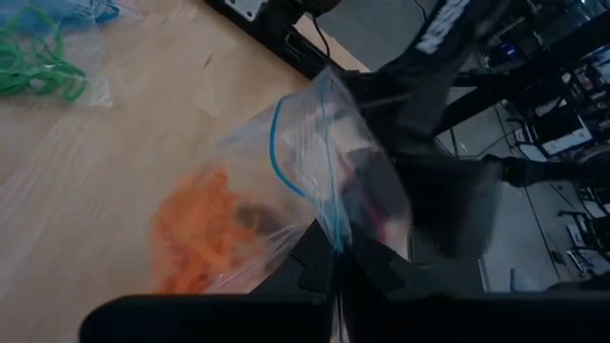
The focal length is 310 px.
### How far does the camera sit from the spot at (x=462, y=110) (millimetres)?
584 millimetres

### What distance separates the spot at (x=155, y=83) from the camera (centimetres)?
35.7 centimetres

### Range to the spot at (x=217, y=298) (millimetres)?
35 millimetres

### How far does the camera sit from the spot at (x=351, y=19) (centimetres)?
266.1 centimetres

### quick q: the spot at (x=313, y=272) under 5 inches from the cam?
yep

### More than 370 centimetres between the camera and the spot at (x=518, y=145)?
yep

